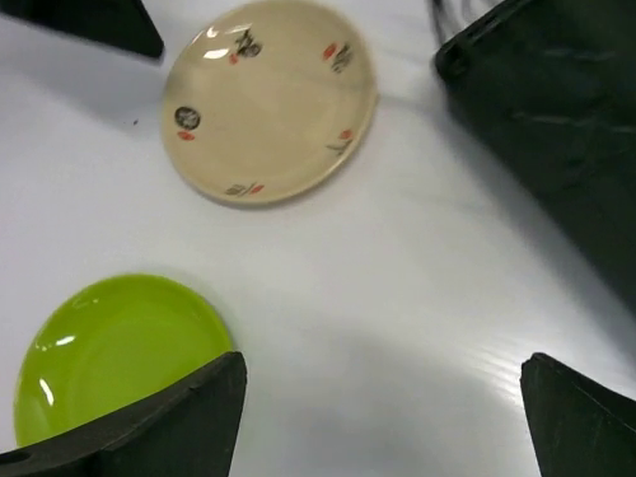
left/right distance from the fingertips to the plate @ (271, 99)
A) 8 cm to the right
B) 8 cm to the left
B) 8 cm to the left
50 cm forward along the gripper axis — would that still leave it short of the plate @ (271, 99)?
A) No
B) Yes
A) No
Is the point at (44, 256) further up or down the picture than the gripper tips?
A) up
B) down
A) up
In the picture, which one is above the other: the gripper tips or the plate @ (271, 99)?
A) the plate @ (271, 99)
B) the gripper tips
A) the plate @ (271, 99)
